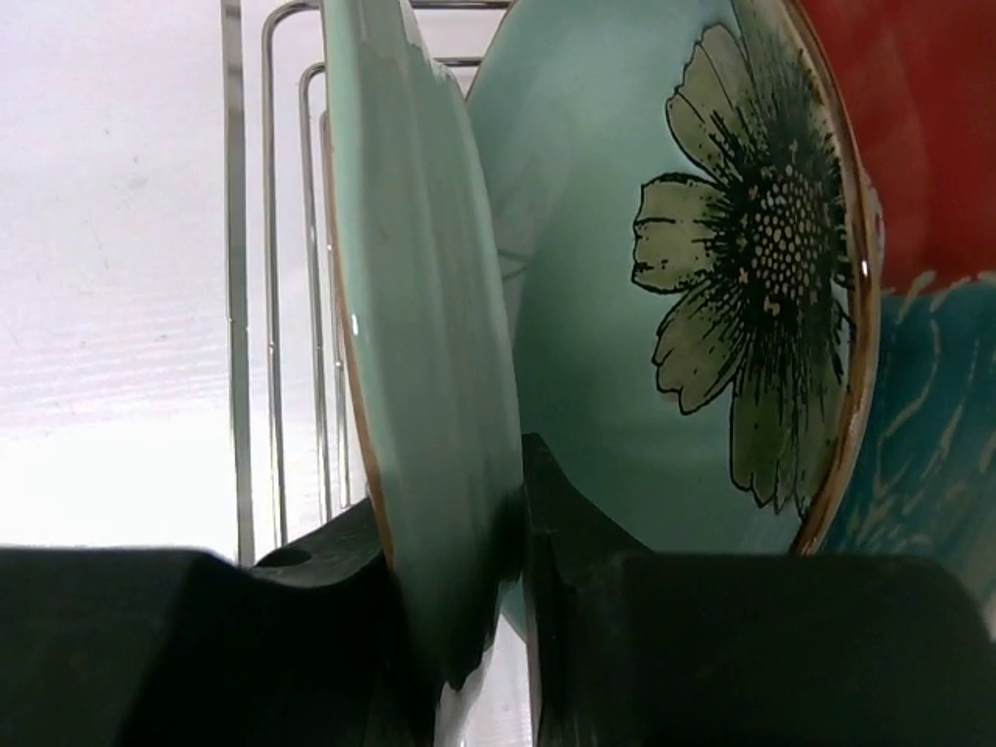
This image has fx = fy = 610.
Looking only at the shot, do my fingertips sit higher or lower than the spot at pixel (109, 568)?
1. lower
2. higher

2. higher

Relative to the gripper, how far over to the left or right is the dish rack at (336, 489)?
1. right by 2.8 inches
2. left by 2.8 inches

2. left by 2.8 inches

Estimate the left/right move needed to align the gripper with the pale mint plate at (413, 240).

Left by 0.3 inches.

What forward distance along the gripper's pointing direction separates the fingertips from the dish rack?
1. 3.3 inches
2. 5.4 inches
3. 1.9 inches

3. 1.9 inches

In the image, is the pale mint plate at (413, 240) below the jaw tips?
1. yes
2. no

2. no

